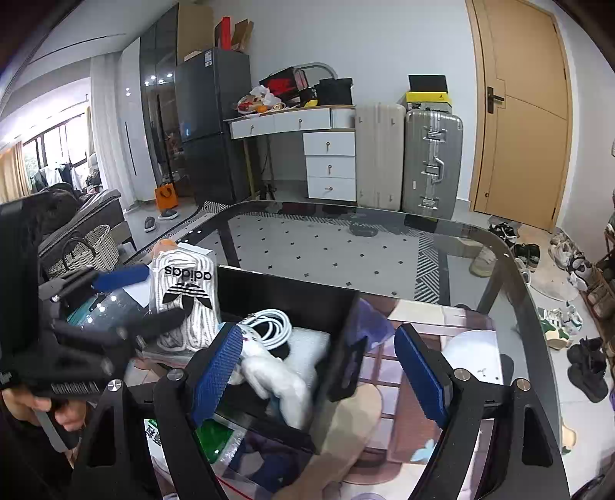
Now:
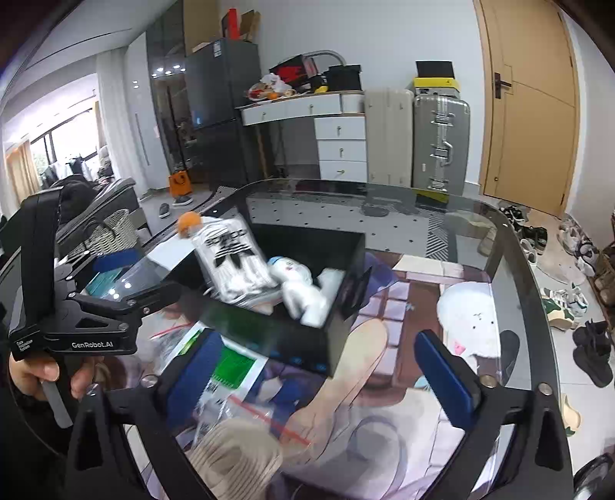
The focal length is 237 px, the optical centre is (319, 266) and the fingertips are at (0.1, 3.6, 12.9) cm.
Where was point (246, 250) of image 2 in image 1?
[204, 299]
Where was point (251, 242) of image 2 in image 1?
[212, 292]
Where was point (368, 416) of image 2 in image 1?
[360, 494]
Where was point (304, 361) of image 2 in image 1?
[285, 444]
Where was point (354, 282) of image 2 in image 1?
[345, 355]
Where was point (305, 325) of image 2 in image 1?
[281, 421]
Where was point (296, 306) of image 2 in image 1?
[266, 388]
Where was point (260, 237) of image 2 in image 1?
[226, 284]
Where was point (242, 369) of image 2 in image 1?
[220, 439]
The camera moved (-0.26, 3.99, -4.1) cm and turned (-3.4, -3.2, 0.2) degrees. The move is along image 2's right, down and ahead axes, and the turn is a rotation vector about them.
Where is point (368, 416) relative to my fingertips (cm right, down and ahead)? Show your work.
In image 1: (360, 494)
Lens distortion: too large to triangulate
Depth by eye ≈ 15.8 cm
Right of the camera ≈ 3.9 cm
Down from the camera ≈ 11.9 cm
From the fingertips = (right, down, depth) − fingertips = (3.9, 11.9, 15.8) − (0.1, 3.6, 12.9) = (3.8, 8.3, 2.9) cm
Would the fingertips close on that exact spot? no
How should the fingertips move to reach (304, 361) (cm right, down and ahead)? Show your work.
In image 1: (285, 444)
Lens distortion: too large to triangulate
Depth by eye ≈ 18.2 cm
Right of the camera ≈ -1.2 cm
Down from the camera ≈ 7.7 cm
From the fingertips = (right, down, depth) − fingertips = (-1.2, 7.7, 18.2) − (0.1, 3.6, 12.9) = (-1.3, 4.1, 5.3) cm
Would the fingertips close on that exact spot? no
